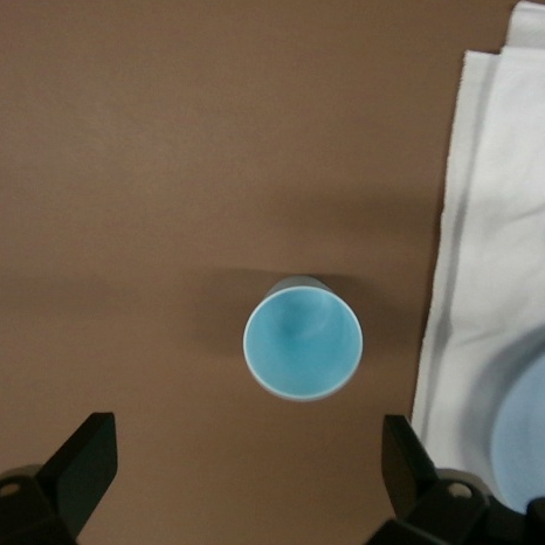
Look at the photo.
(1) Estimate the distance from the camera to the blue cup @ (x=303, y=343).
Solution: Roughly 37.2 cm from the viewpoint.
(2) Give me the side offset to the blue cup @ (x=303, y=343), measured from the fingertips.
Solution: 3.1 cm to the right or so.
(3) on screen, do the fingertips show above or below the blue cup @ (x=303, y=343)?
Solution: In the frame, the fingertips are below the blue cup @ (x=303, y=343).
